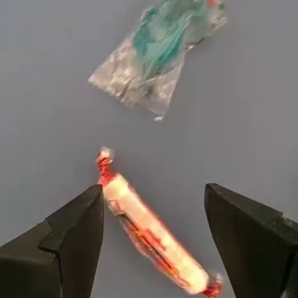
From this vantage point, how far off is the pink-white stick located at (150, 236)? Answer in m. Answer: 0.115 meters
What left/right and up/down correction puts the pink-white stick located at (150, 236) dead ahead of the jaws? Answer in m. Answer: 0.000 meters to the left; 0.018 meters down
